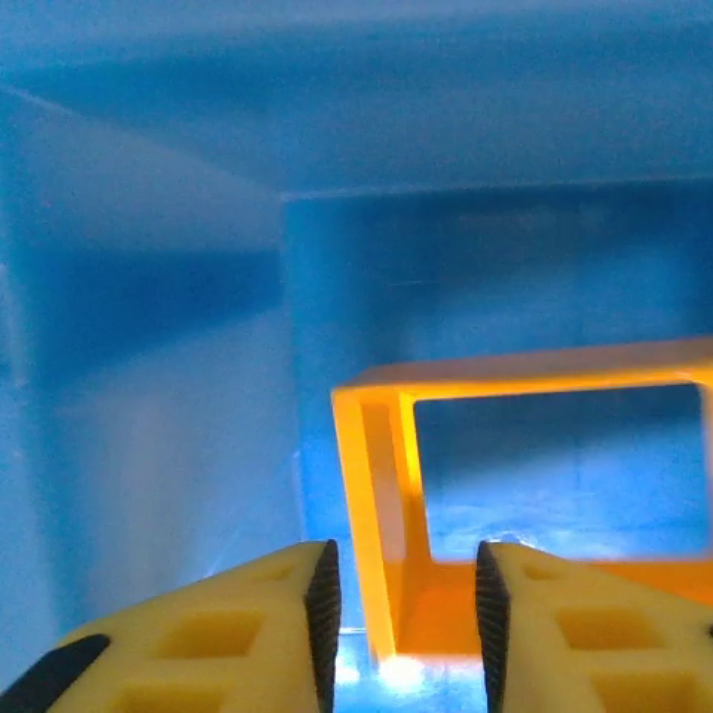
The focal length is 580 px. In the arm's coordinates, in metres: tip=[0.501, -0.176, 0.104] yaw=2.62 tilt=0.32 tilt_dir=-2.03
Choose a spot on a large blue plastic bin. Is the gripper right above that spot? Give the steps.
Large blue plastic bin: pixel (508, 223)
Going straight down, the gripper lands at: (410, 457)
Offset right in the picture: about 0.027 m
Offset up in the picture: about 0.062 m
Picture right, in the arm's axes = (cos(yaw), sin(yaw)) = (cos(2.62), sin(2.62)) = (-0.867, 0.498)
Picture up, in the arm's axes = (-sin(yaw), cos(yaw)) = (-0.498, -0.867)
Move = offset right * picture right + offset up * picture up = 0.027 * (-0.867, 0.498) + 0.062 * (-0.498, -0.867) = (-0.054, -0.040) m
Target = tip + move = (0.501, -0.176) + (-0.054, -0.040) = (0.447, -0.216) m
Distance to move = sqrt((-0.054)^2 + (-0.040)^2) = 0.067 m
Lined up (within 0.02 m)? 0.067 >= 0.02, so no
